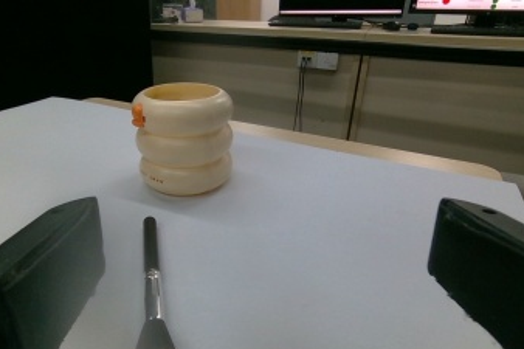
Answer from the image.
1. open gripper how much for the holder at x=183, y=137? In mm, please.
95
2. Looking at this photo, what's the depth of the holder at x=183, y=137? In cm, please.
31.7
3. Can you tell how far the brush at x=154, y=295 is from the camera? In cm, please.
22.4
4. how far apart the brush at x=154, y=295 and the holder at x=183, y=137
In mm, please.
151
